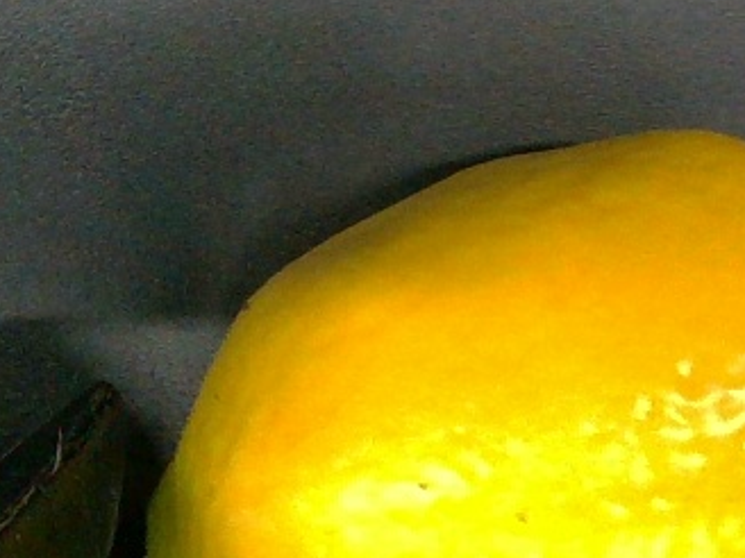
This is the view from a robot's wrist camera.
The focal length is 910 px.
claw tip to the lemon at pixel column 534, row 436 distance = 0.028m
